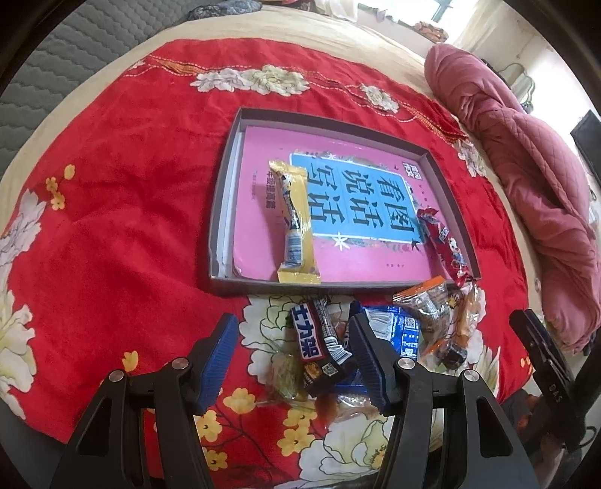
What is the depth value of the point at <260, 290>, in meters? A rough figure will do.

0.17 meters

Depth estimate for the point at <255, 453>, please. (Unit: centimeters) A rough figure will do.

13 centimeters

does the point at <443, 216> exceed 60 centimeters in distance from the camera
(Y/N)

N

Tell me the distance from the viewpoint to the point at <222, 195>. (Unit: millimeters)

201 millimeters

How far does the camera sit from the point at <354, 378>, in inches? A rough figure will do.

5 inches

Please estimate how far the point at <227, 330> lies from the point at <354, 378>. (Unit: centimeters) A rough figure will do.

10 centimeters

